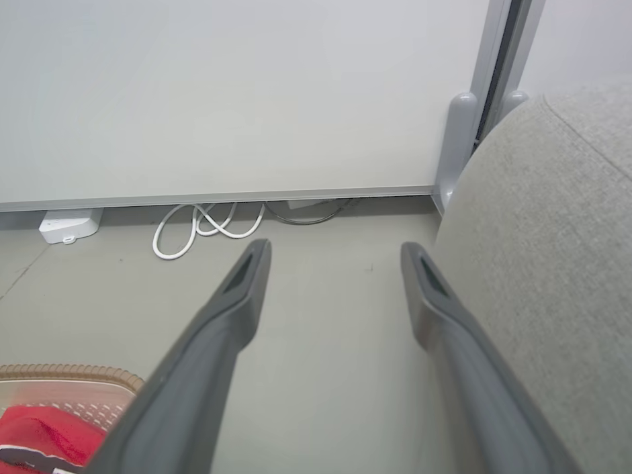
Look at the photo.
Query: Check which of the spot at pixel x=244, y=374 and the spot at pixel x=25, y=269 is farther from the camera.
Result: The spot at pixel x=25, y=269
Query: Distance from camera to the spot at pixel x=226, y=182: does it exceed 43 centimeters? Reply YES or NO.
Result: YES
Query: What's the distance to the spot at pixel x=268, y=133 from the camera position?
Result: Approximately 51.3 centimeters
Query: How far is the spot at pixel x=293, y=71 away from the spot at pixel x=268, y=133?
Result: Approximately 10.0 centimeters
Query: What is the depth value of the spot at pixel x=593, y=136?
Result: Approximately 16.3 centimeters
Query: So which is further, the spot at pixel x=293, y=71 or the spot at pixel x=523, y=336?
Result: The spot at pixel x=293, y=71
